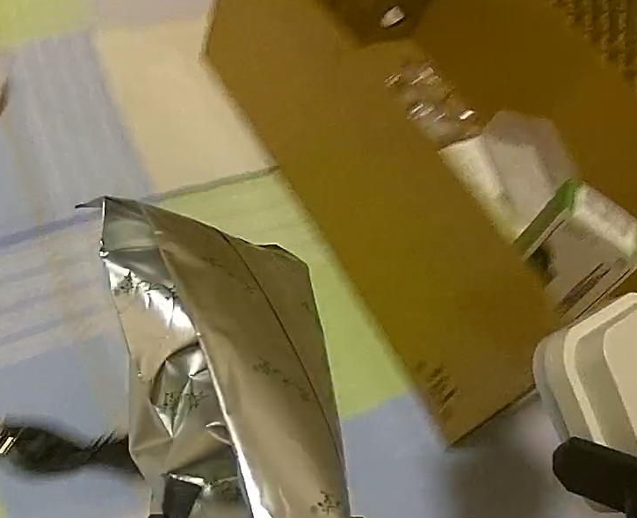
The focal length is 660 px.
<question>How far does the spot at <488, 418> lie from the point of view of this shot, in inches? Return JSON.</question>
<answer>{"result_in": 12.8}</answer>
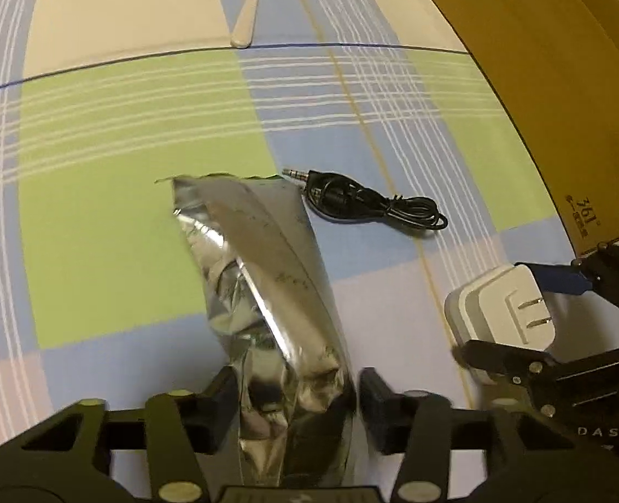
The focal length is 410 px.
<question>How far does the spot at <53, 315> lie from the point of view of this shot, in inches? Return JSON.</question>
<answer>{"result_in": 6.6}</answer>
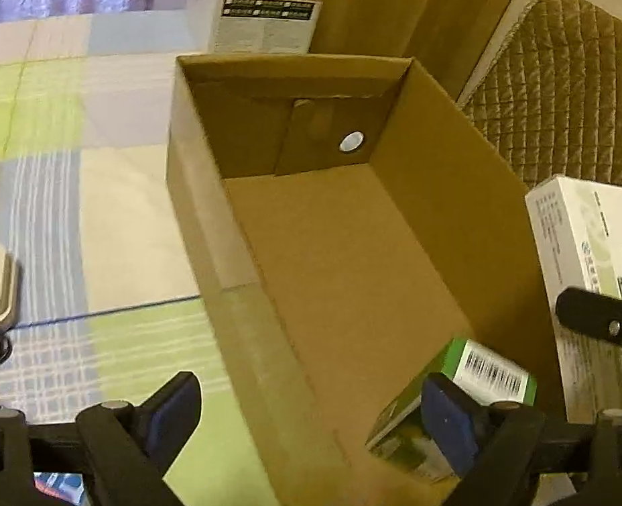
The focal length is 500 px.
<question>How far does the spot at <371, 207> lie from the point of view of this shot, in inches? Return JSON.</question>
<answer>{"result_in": 18.5}</answer>
